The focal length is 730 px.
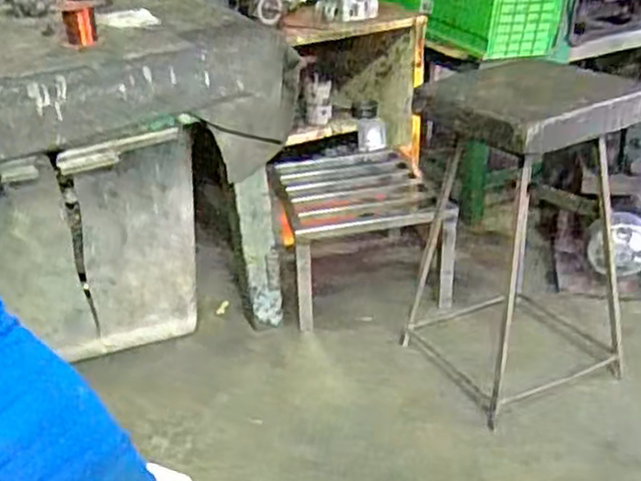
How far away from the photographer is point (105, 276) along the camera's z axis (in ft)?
4.061

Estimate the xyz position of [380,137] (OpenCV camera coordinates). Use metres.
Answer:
(0.142, -0.249, 1.800)

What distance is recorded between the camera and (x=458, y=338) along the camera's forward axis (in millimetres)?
1359

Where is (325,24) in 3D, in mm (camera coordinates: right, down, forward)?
(7, -461, 1574)

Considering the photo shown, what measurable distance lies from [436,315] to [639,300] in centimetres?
38.4

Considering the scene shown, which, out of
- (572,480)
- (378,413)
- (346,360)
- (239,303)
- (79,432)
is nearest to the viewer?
(79,432)

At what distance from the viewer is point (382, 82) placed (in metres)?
1.844

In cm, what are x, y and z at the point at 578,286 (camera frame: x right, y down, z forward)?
(51.5, 9.3, 152.3)

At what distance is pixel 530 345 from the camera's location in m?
1.298

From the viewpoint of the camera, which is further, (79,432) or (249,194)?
(249,194)

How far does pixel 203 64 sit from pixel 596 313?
0.832 metres

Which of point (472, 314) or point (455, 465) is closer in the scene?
point (455, 465)

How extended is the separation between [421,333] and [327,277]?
1.010 ft

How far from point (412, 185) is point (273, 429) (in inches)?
22.66

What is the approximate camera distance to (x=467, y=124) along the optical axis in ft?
3.432

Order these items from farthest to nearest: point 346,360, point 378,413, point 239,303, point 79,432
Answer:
point 239,303 → point 346,360 → point 378,413 → point 79,432

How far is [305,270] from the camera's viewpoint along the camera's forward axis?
4.695ft

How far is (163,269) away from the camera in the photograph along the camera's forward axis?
1293mm

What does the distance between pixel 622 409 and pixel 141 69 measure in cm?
90.7

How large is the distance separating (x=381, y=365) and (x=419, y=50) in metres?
0.699

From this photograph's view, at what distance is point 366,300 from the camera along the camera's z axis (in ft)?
5.028

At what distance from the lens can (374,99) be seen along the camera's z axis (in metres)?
1.898
